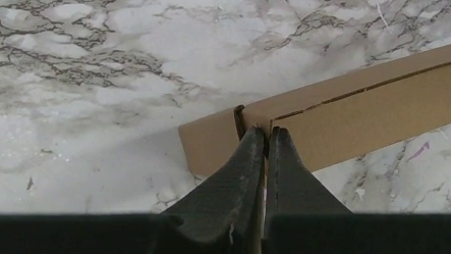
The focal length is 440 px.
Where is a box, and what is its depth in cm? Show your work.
Pixel: (384, 103)
Edge pixels: (396, 59), (418, 134)
Size in pixels = √((418 − 396)² + (134 − 59)²) = 78 px
Actual size ≈ 3.5 cm
Distance = focal length × actual size ÷ size in pixels = 440 × 3.5 ÷ 78 = 19.7 cm
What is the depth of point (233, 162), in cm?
10.9
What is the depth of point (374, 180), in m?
0.335
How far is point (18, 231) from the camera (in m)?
0.033
